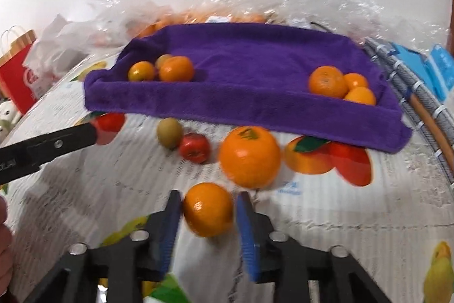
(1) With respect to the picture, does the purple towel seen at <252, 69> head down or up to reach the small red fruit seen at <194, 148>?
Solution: down
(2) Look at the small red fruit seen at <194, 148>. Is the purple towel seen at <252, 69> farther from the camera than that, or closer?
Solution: farther
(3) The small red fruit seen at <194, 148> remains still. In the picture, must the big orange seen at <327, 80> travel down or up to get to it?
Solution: down
